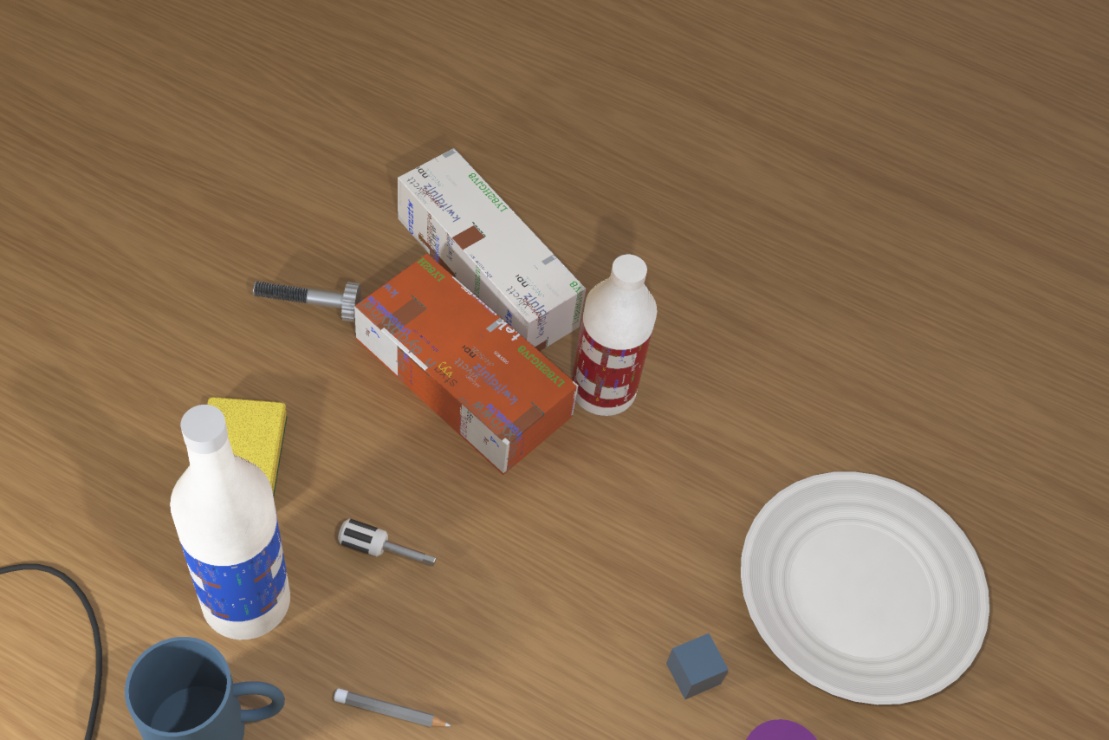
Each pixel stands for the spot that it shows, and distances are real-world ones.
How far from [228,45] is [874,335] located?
2.540 ft

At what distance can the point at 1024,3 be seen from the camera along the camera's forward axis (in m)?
1.721

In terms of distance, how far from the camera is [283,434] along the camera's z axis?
1.309 m

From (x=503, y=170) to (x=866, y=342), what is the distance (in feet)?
1.384

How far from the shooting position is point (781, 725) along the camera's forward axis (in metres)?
1.184

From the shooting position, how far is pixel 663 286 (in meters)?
1.444

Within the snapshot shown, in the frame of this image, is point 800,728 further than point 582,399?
No

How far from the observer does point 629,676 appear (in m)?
1.216

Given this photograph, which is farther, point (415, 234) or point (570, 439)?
point (415, 234)

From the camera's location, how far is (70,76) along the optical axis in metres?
1.527

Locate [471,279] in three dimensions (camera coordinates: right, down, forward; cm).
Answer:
(-8.1, -8.9, 138.3)

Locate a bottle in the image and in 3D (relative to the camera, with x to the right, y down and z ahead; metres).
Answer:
(229, 531), at (-0.240, 0.119, 1.042)

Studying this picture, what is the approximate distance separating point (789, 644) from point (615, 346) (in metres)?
0.301

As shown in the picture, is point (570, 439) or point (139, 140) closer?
point (570, 439)

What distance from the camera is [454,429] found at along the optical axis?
1.330 metres

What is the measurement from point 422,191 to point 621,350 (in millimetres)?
285

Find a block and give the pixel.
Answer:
(697, 665)

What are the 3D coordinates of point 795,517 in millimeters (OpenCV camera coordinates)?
(222, 136, 1299)

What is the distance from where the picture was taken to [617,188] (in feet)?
4.949
